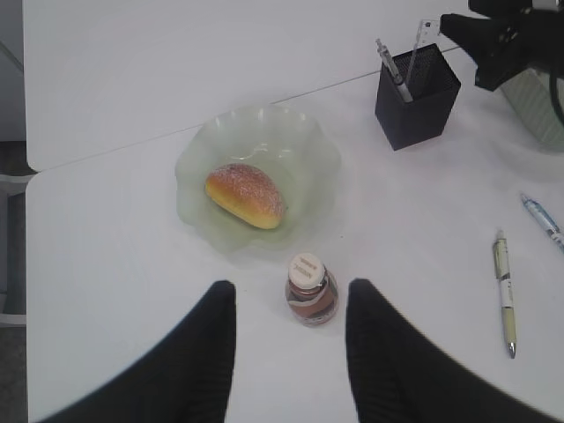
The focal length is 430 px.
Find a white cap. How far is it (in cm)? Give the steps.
Position in the image: (306, 272)
Edges: (307, 253), (307, 289)
Size in pixels = 289 − 253 = 36 px
Actual size ≈ 3.2 cm
Distance = focal length × actual size / size in pixels = 430 × 3.2 / 36 = 38.2 cm
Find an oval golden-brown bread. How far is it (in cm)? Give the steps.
Position in the image: (241, 189)
Edges: (212, 172), (283, 213)
Size in pixels = √((283 − 212)² + (213 − 172)²) = 82 px
Actual size ≈ 10.8 cm
Distance = focal length × actual size / size in pixels = 430 × 10.8 / 82 = 56.6 cm
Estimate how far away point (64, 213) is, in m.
0.635
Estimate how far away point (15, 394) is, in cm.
125.9
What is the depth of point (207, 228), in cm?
54.5
